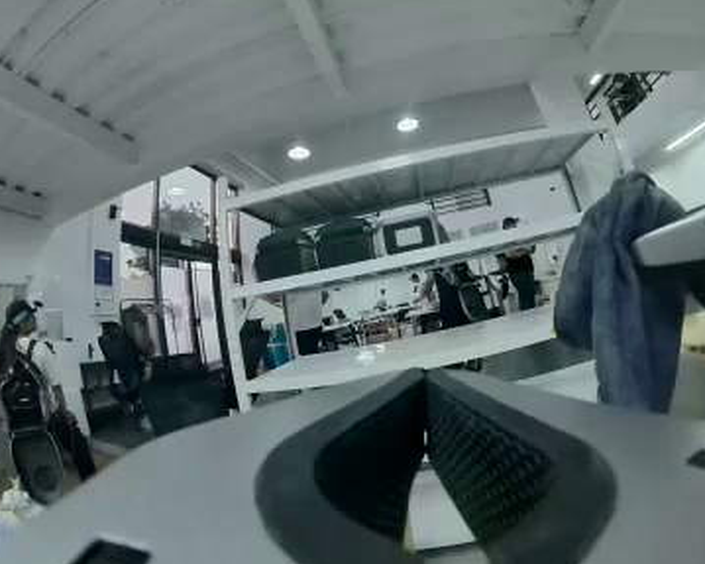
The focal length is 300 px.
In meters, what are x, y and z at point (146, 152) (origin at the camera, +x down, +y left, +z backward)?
(-1.028, 1.834, -2.245)

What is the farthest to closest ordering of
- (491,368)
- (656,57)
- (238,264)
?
1. (238,264)
2. (491,368)
3. (656,57)

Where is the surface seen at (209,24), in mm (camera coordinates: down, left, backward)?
(-1410, 911, -1288)

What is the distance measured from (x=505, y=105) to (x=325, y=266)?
4.76m

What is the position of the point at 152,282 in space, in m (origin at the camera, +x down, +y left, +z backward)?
(0.096, 3.353, -4.725)

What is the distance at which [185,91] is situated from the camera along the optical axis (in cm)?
180.1

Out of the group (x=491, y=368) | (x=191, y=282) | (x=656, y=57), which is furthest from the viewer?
(x=191, y=282)

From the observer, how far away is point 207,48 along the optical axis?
1459 mm

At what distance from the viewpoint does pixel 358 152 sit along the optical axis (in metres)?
5.57

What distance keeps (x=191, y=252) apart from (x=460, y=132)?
5.66 meters

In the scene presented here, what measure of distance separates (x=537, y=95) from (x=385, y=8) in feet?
4.05

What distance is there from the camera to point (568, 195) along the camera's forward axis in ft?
4.98

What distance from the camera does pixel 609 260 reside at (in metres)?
0.17

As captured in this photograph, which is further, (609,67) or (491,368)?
(491,368)

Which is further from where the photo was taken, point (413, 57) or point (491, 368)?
point (491, 368)

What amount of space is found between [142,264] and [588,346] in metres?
5.69

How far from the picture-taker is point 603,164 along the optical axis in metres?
1.31

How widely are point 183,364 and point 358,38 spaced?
2386 millimetres

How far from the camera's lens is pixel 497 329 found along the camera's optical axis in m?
1.30

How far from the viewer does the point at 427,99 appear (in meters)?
1.78

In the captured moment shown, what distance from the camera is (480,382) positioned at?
98 millimetres

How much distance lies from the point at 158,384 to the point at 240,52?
2114 mm
